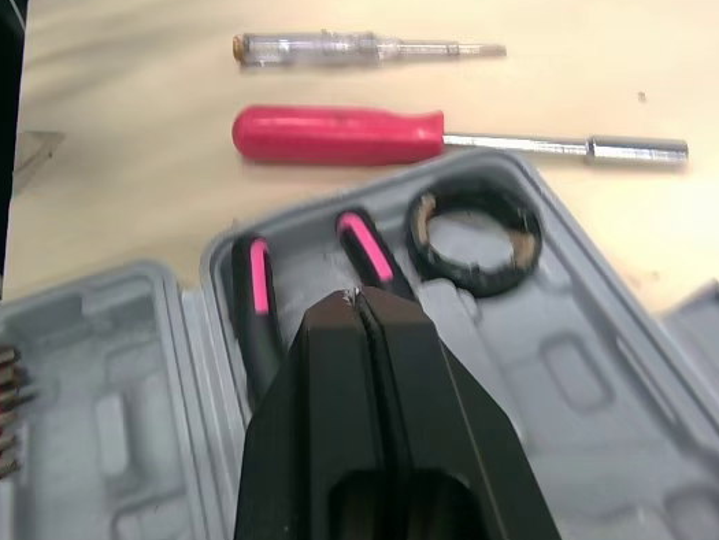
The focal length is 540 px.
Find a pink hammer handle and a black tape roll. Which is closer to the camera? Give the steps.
Pink hammer handle: at (269, 133), depth ≈ 22.6 cm
Black tape roll: at (480, 195), depth ≈ 19.3 cm
Compare the depths: 19.3 < 22.6
Closer to the camera: black tape roll
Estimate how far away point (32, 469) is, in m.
0.168
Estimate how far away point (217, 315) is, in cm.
17.9
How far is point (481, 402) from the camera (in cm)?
6.8
